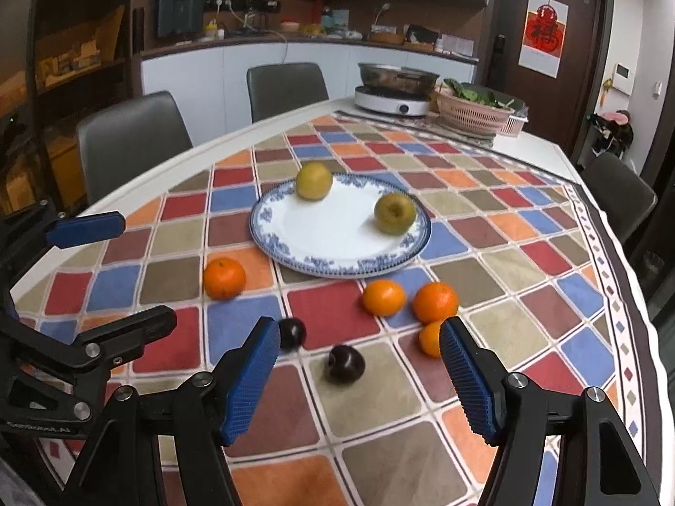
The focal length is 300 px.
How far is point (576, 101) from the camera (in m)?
1.65
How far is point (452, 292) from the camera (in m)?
0.24
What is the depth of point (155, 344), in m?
0.20
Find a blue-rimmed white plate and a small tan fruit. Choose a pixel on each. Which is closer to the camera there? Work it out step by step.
Blue-rimmed white plate: at (332, 239), depth ≈ 32.8 cm
Small tan fruit: at (313, 179), depth ≈ 36.5 cm
Comparison: 32.8 < 36.5
Closer to the camera: blue-rimmed white plate
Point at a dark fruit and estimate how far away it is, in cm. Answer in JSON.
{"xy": [345, 364], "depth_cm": 18.9}
